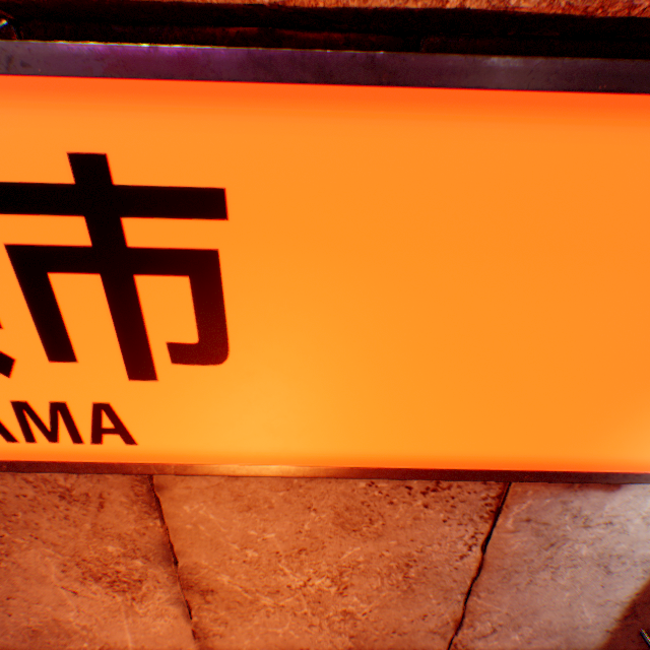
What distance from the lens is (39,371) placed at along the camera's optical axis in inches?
52.9

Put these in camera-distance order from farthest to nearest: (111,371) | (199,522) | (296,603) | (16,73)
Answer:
(296,603) > (199,522) > (111,371) > (16,73)

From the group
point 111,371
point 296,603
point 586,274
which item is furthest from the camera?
point 296,603

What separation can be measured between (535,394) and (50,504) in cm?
267

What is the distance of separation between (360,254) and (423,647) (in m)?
3.26

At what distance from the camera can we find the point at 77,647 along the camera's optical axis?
263 centimetres

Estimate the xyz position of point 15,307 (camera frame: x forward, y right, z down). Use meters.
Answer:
(1.22, -1.16, -0.07)

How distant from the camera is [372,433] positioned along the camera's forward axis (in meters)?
1.48

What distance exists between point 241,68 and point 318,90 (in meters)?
0.22

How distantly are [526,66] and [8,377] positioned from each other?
216cm

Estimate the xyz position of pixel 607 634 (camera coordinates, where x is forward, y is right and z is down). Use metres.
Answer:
(2.53, 2.20, 2.41)

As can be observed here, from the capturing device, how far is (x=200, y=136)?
3.24ft

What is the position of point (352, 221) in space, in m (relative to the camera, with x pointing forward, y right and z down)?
(1.09, 0.09, -0.35)

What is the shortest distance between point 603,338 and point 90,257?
1944mm

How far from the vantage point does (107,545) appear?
2076 millimetres

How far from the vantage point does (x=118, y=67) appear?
0.92 m

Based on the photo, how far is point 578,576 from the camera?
220cm

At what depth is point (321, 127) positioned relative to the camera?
977mm

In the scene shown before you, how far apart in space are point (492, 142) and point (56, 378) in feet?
6.05

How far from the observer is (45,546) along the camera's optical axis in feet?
6.84

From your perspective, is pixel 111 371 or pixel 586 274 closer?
pixel 586 274

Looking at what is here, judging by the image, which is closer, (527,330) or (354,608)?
(527,330)

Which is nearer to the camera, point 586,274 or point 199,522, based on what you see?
point 586,274
